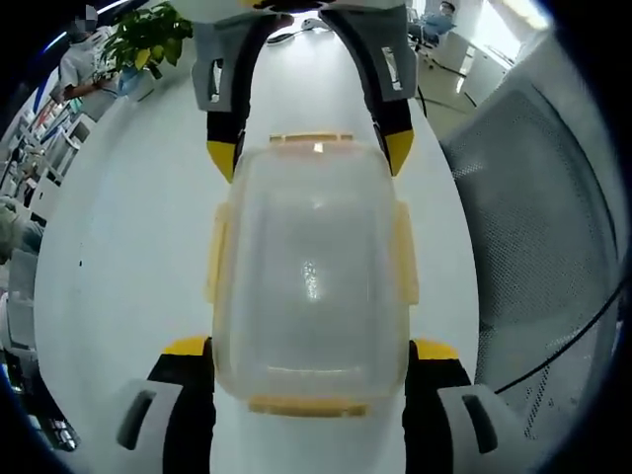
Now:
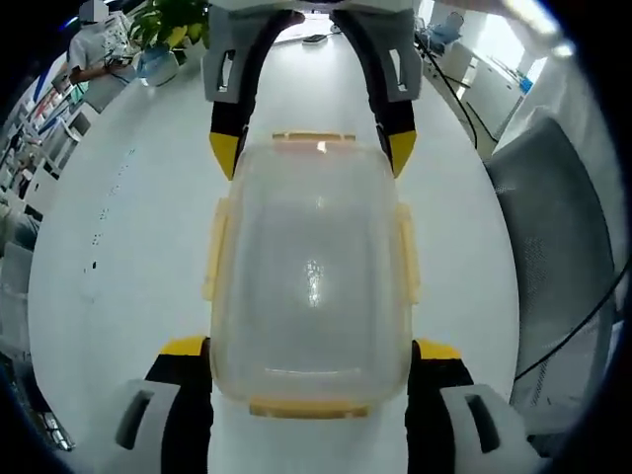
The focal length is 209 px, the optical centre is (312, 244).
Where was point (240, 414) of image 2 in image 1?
hidden
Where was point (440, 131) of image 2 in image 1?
hidden
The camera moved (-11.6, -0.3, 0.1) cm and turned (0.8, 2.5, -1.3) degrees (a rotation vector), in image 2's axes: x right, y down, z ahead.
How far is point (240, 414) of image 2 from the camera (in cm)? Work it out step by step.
In image 1: hidden, so can't triangulate
Depth ≈ 13.4 cm
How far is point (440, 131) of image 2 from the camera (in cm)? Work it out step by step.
In image 1: hidden, so can't triangulate
Depth ≈ 26.2 cm
